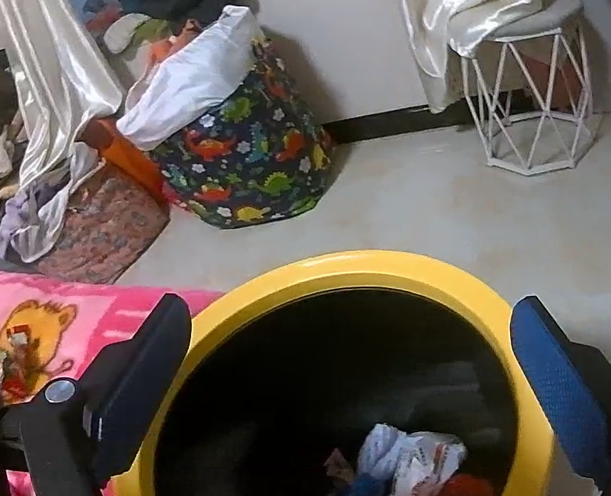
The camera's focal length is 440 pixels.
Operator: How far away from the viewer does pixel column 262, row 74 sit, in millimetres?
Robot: 1143mm
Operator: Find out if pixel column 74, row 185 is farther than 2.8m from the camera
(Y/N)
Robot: N
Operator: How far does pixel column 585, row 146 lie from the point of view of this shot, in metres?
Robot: 1.006m
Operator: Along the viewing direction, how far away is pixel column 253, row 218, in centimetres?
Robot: 133.3cm
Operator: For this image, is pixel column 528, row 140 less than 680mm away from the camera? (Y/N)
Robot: N
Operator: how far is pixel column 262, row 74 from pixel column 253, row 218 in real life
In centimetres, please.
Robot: 43.5cm
